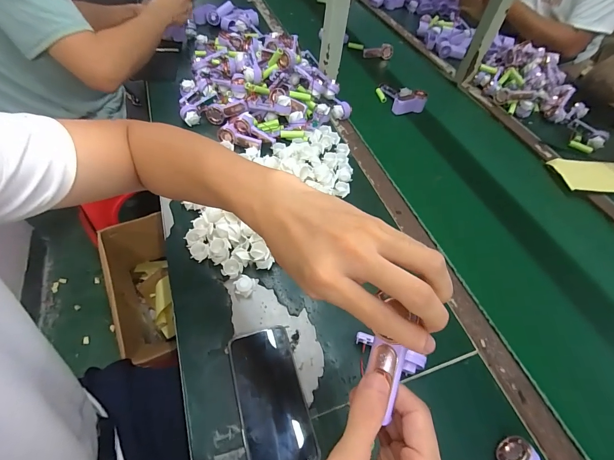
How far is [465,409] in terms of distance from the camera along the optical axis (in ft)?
1.310

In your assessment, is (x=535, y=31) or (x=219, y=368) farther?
(x=535, y=31)

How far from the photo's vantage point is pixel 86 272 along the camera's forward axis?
1246mm

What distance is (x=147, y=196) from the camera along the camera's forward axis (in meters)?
1.434

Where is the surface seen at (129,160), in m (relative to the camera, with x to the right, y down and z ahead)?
(-0.178, -0.070, 0.319)

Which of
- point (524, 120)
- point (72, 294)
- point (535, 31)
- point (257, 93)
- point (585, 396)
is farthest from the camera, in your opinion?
point (72, 294)

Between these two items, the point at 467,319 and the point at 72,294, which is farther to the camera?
the point at 72,294

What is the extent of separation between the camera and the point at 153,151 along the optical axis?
30.6 centimetres

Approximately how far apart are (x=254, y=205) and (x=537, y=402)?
1.501 ft

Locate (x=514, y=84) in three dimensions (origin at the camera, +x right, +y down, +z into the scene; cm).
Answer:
(55.2, -38.5, 84.1)

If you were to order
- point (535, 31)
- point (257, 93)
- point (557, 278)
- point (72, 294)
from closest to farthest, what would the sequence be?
point (557, 278)
point (257, 93)
point (535, 31)
point (72, 294)

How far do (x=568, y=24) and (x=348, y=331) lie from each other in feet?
4.074

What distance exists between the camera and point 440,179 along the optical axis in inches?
26.99

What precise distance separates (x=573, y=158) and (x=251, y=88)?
75.3 centimetres

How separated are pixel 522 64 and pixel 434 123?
311mm

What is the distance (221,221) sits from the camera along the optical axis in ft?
1.658

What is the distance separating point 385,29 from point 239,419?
1.233 metres

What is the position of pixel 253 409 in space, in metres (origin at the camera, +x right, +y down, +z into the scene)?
(-0.065, 0.215, 0.380)

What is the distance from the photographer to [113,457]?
1.371ft

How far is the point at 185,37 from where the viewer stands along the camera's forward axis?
0.930 meters

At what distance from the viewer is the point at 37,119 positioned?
0.271 meters

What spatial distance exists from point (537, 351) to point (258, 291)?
44.8 centimetres

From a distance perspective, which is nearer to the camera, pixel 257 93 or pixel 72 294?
pixel 257 93
